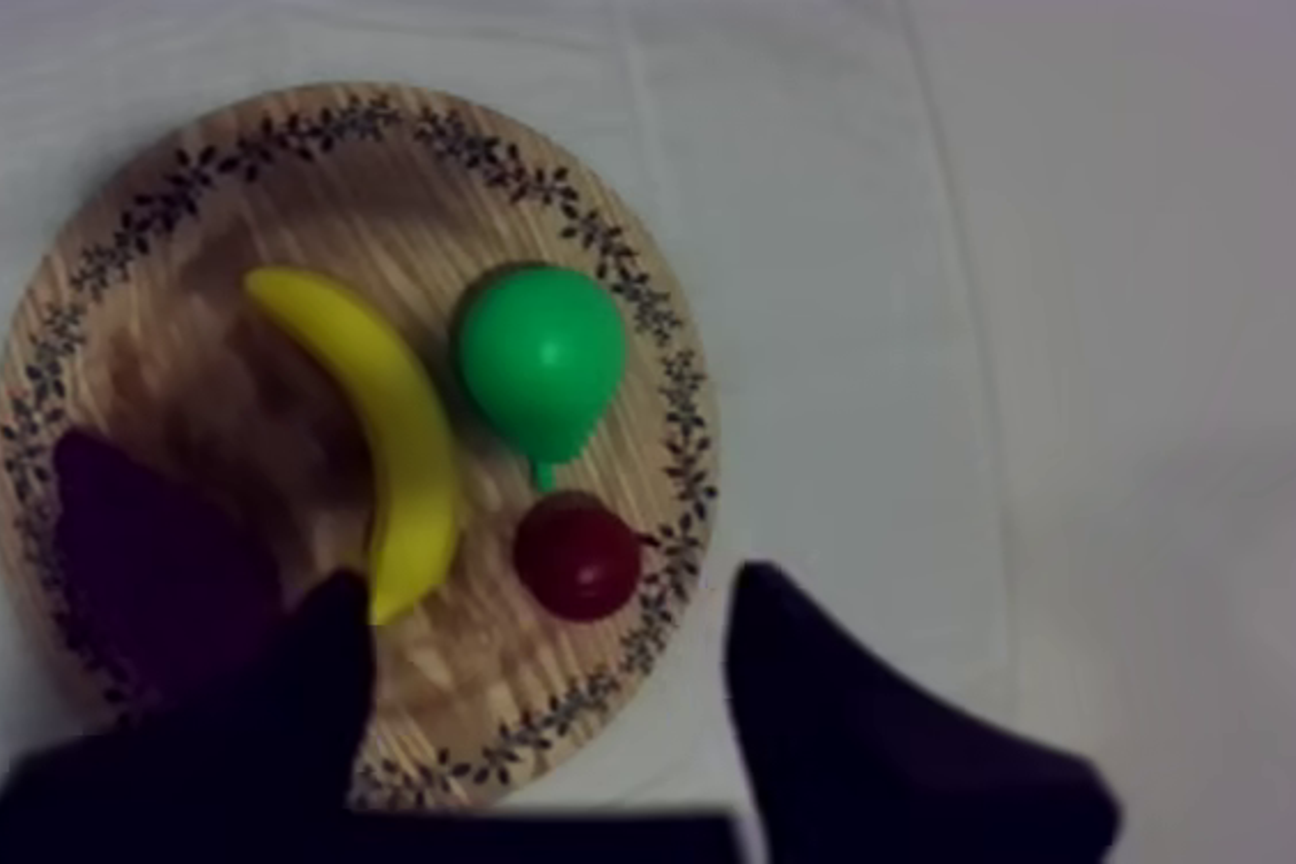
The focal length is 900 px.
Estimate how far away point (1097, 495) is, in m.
0.46
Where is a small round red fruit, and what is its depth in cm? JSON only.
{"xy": [577, 557], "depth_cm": 34.3}
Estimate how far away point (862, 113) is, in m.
0.45
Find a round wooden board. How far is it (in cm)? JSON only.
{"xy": [42, 345], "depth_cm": 28.6}
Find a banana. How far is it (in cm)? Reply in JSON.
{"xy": [391, 449], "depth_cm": 32.1}
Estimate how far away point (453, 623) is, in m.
0.36
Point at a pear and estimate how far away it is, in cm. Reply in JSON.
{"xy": [538, 355], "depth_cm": 32.4}
